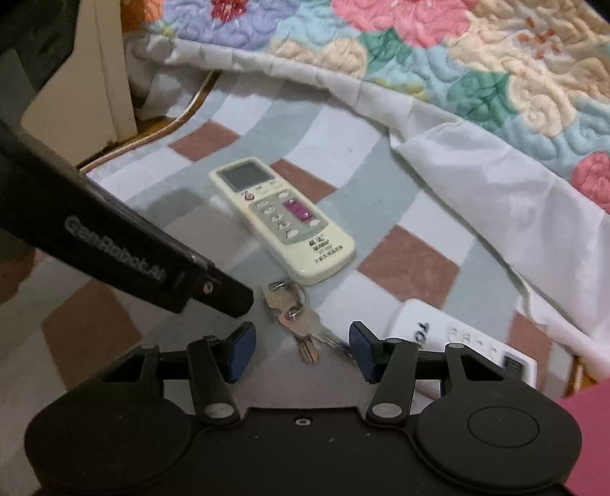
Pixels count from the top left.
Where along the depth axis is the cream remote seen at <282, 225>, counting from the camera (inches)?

8.0 in

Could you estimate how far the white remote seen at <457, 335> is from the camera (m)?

0.162 m

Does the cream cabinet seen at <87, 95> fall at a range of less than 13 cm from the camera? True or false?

false

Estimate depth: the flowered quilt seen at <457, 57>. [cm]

17.0 cm

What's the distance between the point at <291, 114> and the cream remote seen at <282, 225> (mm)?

169 mm

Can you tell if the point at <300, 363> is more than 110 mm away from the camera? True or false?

true

